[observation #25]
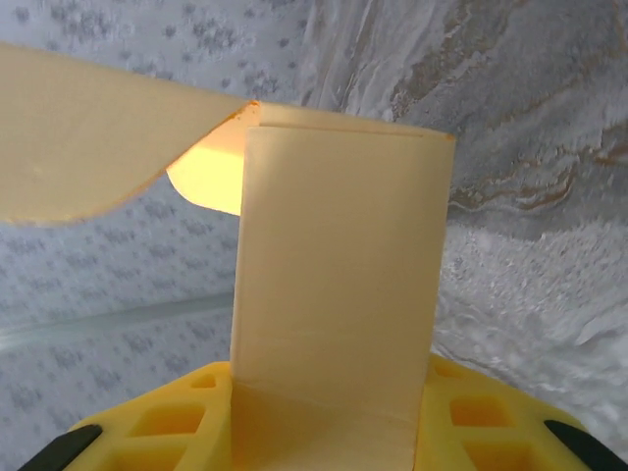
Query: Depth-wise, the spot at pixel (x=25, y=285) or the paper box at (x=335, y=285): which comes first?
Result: The paper box at (x=335, y=285).
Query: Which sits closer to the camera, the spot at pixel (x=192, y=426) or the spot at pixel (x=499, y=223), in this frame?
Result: The spot at pixel (x=192, y=426).
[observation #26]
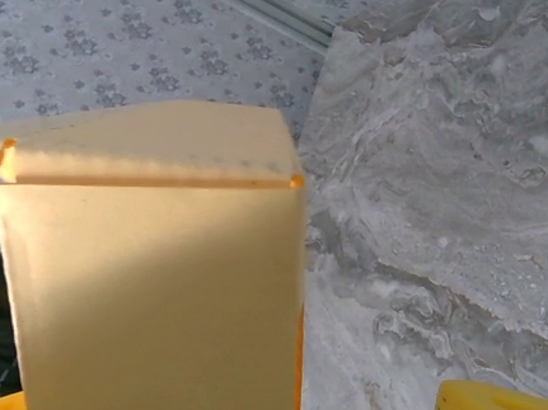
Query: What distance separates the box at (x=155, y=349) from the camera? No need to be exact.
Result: Approx. 3in.
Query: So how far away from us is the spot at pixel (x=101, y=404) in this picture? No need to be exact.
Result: Approx. 3in.
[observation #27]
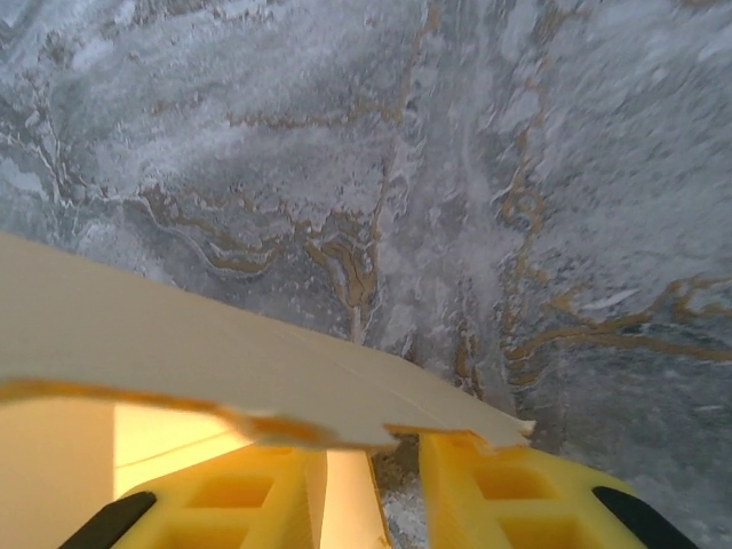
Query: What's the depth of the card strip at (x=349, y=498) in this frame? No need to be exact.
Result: Approx. 5in.
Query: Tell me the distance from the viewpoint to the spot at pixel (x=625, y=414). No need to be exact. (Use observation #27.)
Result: Approx. 4in.
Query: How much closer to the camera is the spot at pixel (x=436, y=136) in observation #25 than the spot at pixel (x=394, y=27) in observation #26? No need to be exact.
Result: 23in.
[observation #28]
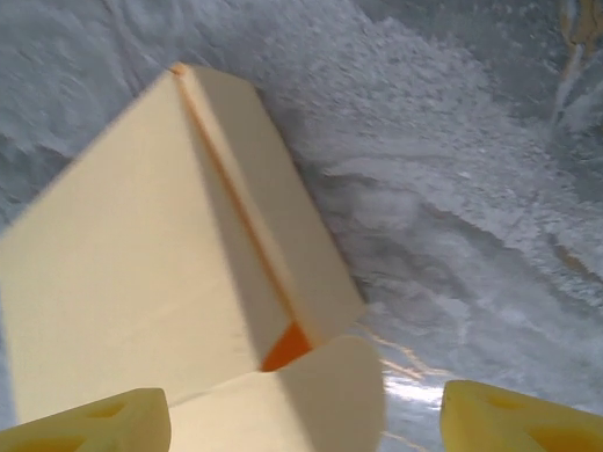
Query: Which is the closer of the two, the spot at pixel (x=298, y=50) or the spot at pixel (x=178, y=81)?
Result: The spot at pixel (x=178, y=81).
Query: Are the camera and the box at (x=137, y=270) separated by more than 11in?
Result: No.
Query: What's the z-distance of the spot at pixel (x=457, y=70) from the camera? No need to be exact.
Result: Approx. 6in.
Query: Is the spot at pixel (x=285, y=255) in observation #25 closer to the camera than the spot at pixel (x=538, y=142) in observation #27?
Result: Yes.
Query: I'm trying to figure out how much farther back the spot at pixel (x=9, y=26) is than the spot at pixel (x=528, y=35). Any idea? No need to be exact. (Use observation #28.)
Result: Approx. 4in.
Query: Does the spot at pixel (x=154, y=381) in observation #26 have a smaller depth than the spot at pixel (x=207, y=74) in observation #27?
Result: Yes.
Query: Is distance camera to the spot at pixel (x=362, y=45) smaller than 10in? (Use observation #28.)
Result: Yes.
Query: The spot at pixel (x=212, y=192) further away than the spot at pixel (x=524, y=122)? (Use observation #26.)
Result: No.
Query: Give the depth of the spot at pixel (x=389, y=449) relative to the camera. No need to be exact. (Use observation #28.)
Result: Approx. 7in.
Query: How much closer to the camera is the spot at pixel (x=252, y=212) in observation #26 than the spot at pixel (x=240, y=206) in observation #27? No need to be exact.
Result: 4in.
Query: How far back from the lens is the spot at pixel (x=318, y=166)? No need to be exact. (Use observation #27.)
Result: Approx. 6in.
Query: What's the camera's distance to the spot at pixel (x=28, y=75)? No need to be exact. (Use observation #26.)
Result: Approx. 27in.
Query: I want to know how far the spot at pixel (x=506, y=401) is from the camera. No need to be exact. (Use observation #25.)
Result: Approx. 3in.
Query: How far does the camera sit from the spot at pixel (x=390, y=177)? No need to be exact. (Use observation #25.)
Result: Approx. 3in.
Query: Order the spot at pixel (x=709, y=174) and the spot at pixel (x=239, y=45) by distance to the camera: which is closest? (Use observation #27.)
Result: The spot at pixel (x=709, y=174).
